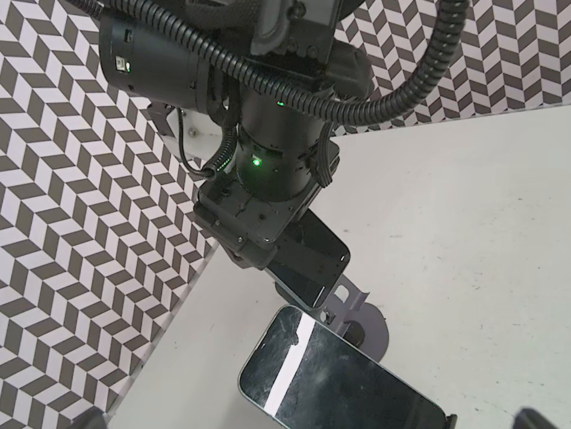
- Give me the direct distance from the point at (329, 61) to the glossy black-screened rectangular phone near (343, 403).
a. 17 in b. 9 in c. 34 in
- b. 9 in
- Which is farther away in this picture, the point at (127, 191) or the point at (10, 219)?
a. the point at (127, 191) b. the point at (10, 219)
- a. the point at (127, 191)
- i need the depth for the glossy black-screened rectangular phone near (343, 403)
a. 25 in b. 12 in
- b. 12 in
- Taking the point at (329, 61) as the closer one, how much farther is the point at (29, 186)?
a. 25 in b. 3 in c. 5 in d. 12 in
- d. 12 in
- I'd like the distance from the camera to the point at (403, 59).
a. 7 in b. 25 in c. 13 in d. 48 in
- b. 25 in
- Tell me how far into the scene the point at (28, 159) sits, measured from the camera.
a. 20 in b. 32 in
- a. 20 in
